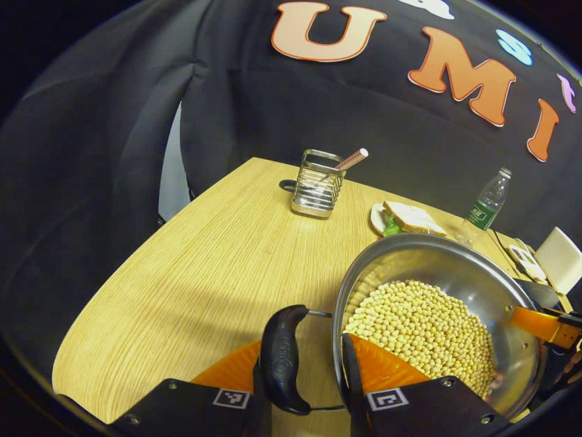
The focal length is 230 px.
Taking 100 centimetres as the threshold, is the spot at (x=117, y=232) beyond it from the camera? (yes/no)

No.

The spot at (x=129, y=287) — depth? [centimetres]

It's 17.5 centimetres away.

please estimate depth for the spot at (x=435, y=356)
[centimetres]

Maybe 14.5 centimetres.

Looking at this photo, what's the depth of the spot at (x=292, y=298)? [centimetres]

Roughly 21.7 centimetres from the viewpoint.

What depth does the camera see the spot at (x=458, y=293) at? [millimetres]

223 millimetres or so.

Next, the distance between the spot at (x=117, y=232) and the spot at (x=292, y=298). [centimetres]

57.4 centimetres

